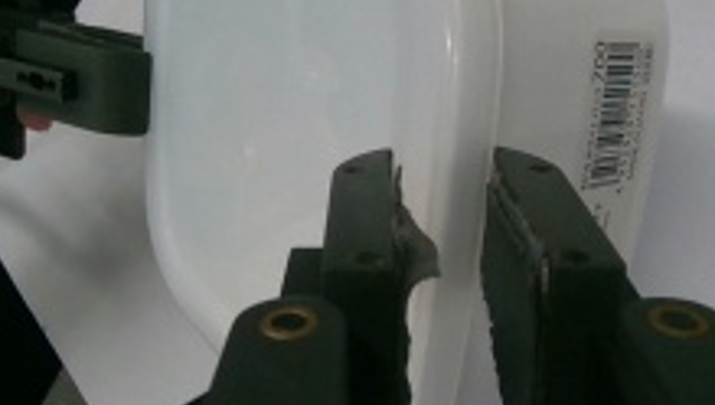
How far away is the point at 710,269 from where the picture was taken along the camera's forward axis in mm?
158

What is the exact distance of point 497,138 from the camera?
11.3 cm

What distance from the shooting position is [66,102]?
19.2cm

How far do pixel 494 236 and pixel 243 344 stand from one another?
0.133 feet

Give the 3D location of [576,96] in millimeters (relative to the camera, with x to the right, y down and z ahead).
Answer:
(40, -19, 127)

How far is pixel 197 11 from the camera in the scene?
0.179 meters

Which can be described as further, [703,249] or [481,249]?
[703,249]

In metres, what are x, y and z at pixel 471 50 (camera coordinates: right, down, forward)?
(0.016, -0.021, 0.095)

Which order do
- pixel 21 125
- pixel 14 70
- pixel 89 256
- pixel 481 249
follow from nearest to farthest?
pixel 481 249 → pixel 14 70 → pixel 21 125 → pixel 89 256

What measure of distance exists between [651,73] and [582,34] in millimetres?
33

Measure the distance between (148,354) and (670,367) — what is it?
254 mm

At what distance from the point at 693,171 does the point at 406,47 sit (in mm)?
98

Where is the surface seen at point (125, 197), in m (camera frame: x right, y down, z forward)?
(-0.111, -0.003, 0.345)

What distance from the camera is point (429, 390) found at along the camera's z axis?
109 millimetres

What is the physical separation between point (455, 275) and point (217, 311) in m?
0.101

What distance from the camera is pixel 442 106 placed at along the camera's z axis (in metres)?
0.097

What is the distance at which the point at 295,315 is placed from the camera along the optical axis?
0.072 m

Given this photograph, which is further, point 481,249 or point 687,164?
point 687,164

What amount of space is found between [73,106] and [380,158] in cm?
11.7

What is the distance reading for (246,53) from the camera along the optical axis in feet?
0.547

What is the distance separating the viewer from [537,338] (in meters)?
0.077

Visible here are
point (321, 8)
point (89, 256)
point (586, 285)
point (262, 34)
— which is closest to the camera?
point (586, 285)
